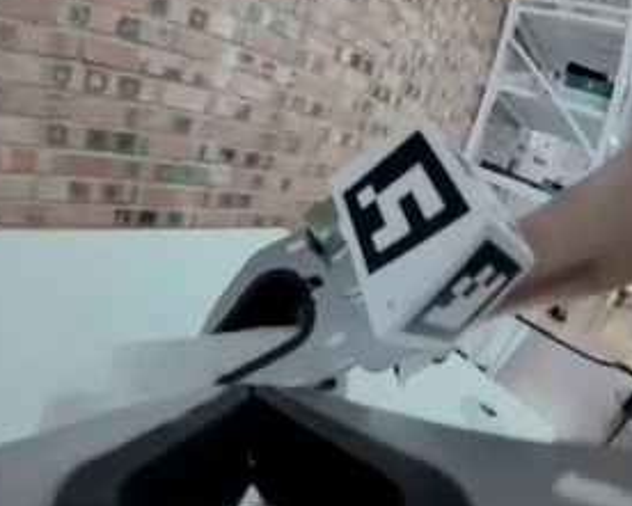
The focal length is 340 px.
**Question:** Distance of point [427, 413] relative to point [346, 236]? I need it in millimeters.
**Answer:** 301 millimeters

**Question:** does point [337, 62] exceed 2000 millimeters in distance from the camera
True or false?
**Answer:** false

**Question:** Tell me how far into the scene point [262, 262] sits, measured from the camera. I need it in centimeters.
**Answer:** 23.4 centimeters

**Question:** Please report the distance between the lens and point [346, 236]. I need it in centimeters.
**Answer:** 16.3 centimeters

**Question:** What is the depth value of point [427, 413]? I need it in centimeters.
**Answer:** 37.4 centimeters

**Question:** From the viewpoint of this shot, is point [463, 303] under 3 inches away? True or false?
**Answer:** false

